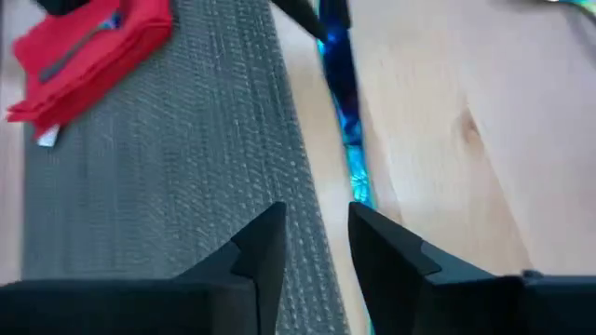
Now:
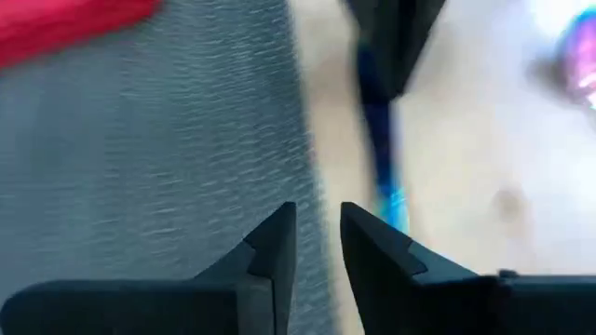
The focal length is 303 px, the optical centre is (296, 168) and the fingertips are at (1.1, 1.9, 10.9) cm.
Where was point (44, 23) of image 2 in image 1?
[93, 73]
